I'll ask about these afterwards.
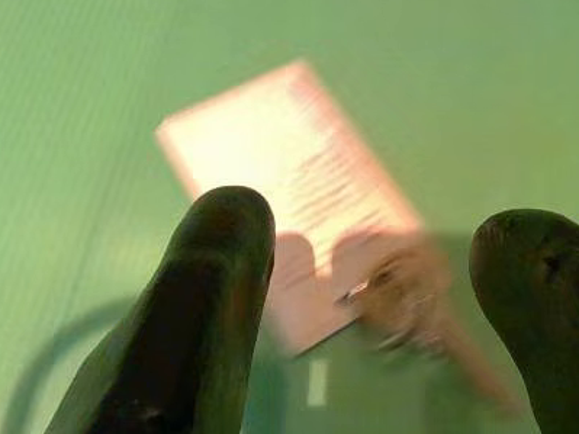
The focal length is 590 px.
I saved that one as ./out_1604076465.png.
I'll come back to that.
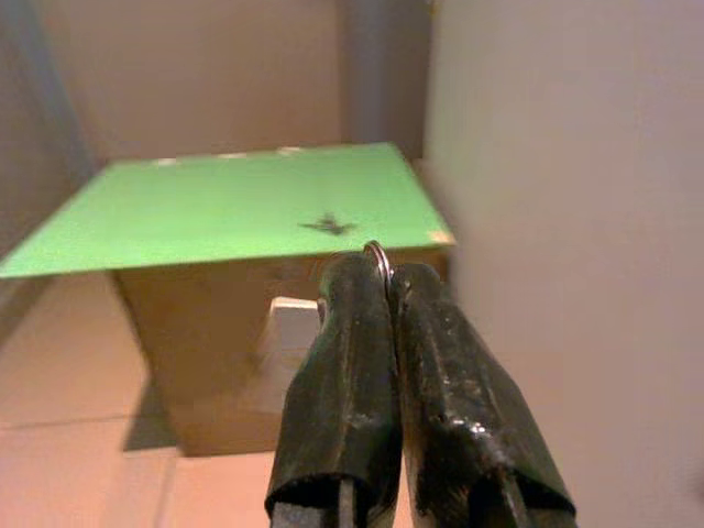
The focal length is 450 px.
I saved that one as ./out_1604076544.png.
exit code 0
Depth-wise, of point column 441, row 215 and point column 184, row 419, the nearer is point column 441, row 215.
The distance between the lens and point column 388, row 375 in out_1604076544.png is 6.3 cm.
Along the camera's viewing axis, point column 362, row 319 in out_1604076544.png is 7.2 cm out.
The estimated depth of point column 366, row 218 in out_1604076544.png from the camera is 65.9 cm.
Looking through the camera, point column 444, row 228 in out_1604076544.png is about 62.2 cm away.
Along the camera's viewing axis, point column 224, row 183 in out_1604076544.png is 82.5 cm out.
